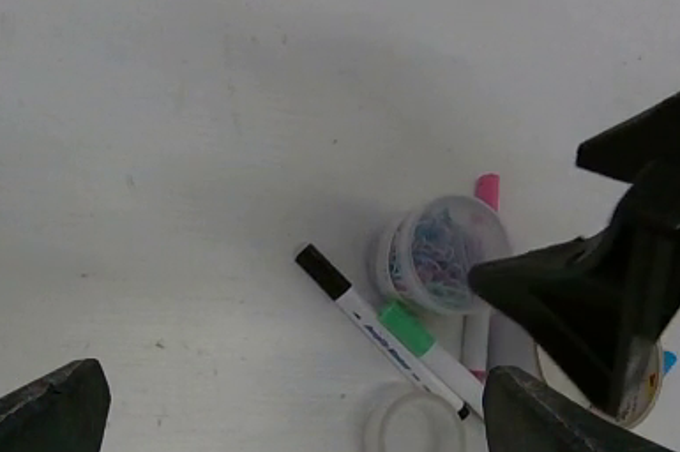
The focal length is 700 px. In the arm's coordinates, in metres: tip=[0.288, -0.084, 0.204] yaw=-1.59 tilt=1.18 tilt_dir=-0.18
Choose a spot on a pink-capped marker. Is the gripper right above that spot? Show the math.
Pink-capped marker: pixel (477, 331)
Spot straight below the gripper: (159, 435)
Offset right in the picture ≈ 0.165 m
Offset up in the picture ≈ 0.060 m
Picture right, in the arm's axes = (cos(yaw), sin(yaw)) = (cos(-1.59), sin(-1.59)) = (-0.019, -1.000)
Picture up, in the arm's axes = (-sin(yaw), cos(yaw)) = (1.000, -0.019)
Move = offset right * picture right + offset up * picture up = 0.165 * (-0.019, -1.000) + 0.060 * (1.000, -0.019) = (0.057, -0.166) m
Goal = tip + move = (0.288, -0.084) + (0.057, -0.166) = (0.345, -0.250) m
Length of the move = sqrt(0.057^2 + (-0.166)^2) = 0.176 m
Lined up (within 0.02 m)? 0.176 >= 0.02, so no
